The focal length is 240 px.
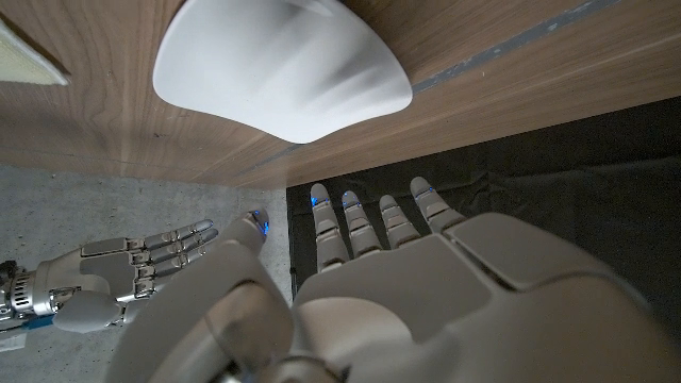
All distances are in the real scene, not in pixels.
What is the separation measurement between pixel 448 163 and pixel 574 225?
216mm

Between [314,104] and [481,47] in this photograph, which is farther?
[314,104]

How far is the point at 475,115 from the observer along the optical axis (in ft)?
1.13

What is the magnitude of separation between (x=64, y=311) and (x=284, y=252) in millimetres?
844

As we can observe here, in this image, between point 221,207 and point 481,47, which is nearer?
point 481,47

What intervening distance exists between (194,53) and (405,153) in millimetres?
432

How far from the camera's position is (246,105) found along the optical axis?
0.28 meters

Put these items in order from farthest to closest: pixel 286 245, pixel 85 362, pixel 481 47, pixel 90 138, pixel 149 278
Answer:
1. pixel 286 245
2. pixel 85 362
3. pixel 90 138
4. pixel 149 278
5. pixel 481 47

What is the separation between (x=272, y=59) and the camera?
0.20 metres

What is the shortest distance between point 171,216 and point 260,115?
0.71 meters

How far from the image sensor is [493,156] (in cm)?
44.1

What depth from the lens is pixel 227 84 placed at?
0.23 metres

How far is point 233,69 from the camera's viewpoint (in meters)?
0.21

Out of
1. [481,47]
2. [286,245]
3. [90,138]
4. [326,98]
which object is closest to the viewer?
[481,47]

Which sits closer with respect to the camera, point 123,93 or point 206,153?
point 123,93

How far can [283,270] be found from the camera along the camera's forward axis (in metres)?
1.09

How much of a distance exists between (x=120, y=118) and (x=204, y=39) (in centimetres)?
27.0

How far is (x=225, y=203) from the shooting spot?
0.94 m

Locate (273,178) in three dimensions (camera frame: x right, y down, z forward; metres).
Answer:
(-0.208, -0.061, 0.806)

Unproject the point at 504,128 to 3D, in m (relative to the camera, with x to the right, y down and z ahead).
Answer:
(0.281, -0.106, 0.392)

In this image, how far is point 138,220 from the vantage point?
0.76 m

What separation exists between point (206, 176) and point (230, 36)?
665 mm

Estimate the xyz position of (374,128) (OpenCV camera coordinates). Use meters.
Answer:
(0.063, -0.104, 0.387)
